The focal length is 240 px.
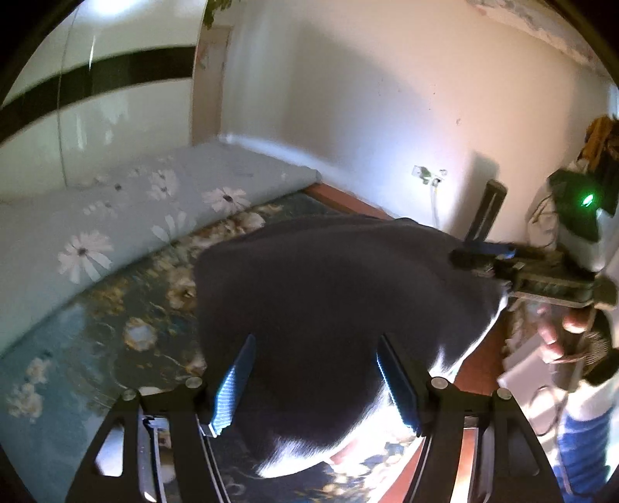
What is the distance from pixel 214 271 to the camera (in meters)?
0.176

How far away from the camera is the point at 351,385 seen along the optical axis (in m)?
0.110

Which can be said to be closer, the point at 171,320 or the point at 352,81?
the point at 171,320

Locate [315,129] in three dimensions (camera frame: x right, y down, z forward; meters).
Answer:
(0.021, -1.298, 1.877)

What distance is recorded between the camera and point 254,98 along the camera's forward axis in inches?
84.48

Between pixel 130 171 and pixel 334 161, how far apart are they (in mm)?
1597

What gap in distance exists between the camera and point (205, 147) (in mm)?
1141

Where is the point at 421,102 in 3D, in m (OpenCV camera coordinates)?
(0.740, -1.166, 1.197)

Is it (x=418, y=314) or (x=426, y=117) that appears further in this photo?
(x=426, y=117)

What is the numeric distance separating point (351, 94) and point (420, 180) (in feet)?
2.939

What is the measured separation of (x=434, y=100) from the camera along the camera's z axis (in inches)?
44.40

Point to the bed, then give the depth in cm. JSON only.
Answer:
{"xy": [115, 321], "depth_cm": 35.0}

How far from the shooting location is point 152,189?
2.220 ft

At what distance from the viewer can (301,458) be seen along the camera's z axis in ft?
0.298

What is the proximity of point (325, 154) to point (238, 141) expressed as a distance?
1448 millimetres

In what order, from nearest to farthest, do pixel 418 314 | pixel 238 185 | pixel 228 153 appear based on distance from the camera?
pixel 418 314
pixel 238 185
pixel 228 153

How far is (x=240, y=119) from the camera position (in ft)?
7.989

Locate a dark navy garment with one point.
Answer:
[328,294]

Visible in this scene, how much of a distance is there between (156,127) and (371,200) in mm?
1758
